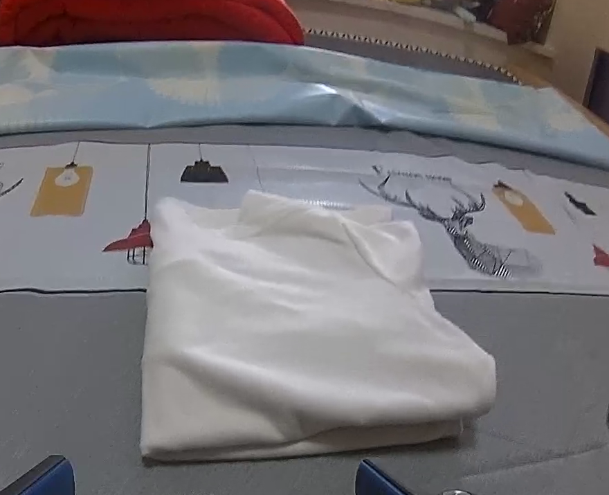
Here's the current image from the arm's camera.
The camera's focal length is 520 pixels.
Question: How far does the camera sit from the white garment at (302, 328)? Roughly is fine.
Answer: about 35 centimetres

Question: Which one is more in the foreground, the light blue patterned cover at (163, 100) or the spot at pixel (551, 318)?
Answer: the spot at pixel (551, 318)

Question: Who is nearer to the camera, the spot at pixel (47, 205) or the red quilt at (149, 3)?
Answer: the spot at pixel (47, 205)

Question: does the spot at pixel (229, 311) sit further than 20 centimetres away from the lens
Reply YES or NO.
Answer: YES

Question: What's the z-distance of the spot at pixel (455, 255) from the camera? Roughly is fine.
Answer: about 56 centimetres

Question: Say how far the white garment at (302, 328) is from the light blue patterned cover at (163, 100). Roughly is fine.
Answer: about 53 centimetres

